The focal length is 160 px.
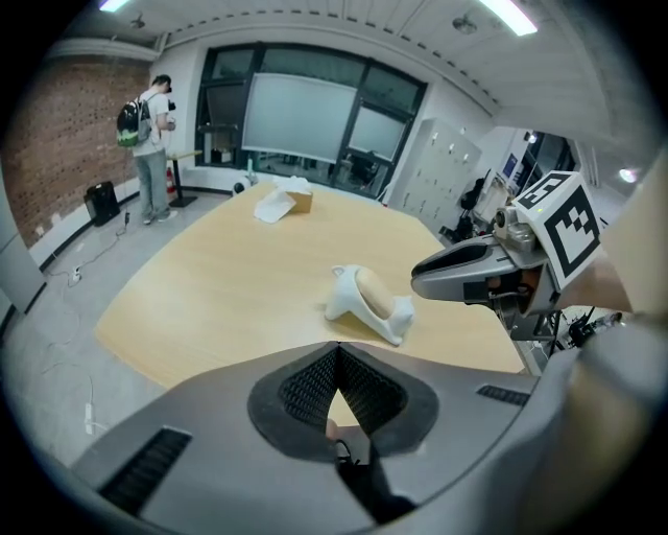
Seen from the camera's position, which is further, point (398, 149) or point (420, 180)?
point (398, 149)

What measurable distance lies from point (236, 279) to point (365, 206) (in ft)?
1.733

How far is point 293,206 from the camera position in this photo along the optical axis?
14.44 inches

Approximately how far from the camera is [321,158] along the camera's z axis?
4.701 ft

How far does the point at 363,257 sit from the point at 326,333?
0.182 meters

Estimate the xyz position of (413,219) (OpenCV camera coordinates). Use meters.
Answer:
(0.353, -0.214, 0.621)

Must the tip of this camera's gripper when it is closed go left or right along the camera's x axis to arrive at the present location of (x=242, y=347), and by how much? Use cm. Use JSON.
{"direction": "left", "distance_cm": 10.2}

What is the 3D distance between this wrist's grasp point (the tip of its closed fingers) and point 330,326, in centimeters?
7.9

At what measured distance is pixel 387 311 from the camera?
16.9cm

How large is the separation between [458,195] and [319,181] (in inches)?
57.10

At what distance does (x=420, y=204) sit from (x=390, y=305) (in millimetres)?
1451

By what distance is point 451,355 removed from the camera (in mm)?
181

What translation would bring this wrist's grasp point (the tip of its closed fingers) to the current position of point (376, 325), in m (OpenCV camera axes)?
(0.043, 0.014, 0.065)

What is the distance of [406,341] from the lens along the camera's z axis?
0.188m

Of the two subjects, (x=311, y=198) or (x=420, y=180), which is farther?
(x=420, y=180)

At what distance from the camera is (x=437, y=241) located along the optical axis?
1.623 ft

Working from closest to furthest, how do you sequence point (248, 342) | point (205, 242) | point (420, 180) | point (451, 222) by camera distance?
1. point (248, 342)
2. point (205, 242)
3. point (420, 180)
4. point (451, 222)

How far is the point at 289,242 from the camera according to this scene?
0.285 metres

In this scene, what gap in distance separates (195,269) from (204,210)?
141.0cm

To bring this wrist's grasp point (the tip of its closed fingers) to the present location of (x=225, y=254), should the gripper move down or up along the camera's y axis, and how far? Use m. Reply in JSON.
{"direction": "up", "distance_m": 0.076}

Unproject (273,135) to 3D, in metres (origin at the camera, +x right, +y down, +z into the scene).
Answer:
(-0.603, -1.359, 1.240)

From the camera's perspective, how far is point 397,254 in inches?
13.93

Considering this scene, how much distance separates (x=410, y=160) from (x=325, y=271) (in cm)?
148.0

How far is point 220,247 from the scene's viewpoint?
22.4 cm

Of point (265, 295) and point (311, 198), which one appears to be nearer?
point (265, 295)

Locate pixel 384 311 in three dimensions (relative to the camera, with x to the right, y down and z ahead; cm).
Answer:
(5.8, 4.9, 16.9)

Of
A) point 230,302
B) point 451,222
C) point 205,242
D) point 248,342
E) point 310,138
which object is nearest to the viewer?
point 248,342
